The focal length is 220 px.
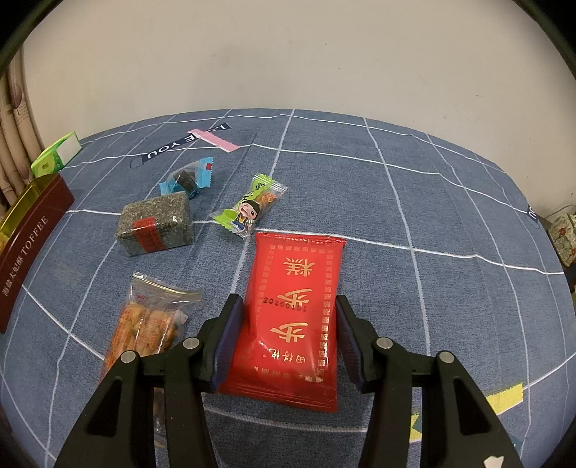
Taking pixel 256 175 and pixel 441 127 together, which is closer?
pixel 256 175

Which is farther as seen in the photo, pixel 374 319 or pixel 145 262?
pixel 145 262

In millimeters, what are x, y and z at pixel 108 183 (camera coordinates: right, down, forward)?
(-236, -80, 214)

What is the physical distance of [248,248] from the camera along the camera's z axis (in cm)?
15.2

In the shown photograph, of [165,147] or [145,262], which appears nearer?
[145,262]

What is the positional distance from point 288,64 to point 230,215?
1.042 ft

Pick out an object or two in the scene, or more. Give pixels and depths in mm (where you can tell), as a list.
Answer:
- green cartoon candy (250, 207): 156 mm
- blue wrapped candy (187, 178): 173 mm
- red band (149, 234)

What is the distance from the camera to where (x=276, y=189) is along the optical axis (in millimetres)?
186

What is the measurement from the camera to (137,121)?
37.9 cm

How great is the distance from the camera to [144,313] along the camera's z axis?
0.101 metres

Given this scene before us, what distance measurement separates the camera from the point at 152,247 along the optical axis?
144 mm

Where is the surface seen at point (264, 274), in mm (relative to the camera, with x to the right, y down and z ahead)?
(-13, 17, 124)

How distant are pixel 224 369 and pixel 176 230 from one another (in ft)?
0.341

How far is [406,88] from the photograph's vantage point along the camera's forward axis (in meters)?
0.273

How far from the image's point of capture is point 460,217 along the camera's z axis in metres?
0.181

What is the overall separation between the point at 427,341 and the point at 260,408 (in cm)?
10.4

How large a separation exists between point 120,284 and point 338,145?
272 millimetres

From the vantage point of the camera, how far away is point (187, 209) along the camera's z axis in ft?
0.495
